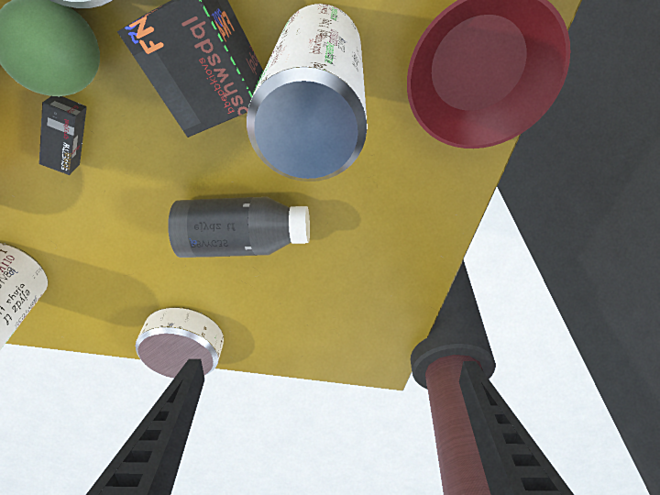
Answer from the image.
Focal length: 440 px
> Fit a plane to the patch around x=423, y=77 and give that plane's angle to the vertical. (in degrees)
37 degrees
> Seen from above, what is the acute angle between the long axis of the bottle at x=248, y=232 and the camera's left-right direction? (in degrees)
4 degrees
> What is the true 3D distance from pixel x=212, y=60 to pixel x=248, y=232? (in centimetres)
12.7 centimeters
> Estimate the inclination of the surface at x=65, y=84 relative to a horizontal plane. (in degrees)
50 degrees
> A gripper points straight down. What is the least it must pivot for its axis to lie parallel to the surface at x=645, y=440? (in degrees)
0 degrees
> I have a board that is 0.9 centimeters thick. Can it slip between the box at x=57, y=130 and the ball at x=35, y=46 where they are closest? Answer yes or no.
yes
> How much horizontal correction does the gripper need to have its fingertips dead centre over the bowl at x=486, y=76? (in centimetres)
9.3 centimeters
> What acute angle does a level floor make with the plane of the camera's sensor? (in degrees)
39 degrees
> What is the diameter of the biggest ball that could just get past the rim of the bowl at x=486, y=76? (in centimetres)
9.4 centimeters
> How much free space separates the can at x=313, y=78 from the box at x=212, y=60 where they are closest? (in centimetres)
1.6 centimeters
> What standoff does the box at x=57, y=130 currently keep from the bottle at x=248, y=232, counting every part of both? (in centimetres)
8.0 centimeters
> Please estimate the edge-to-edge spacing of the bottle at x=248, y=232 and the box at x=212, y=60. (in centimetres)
6.6 centimeters
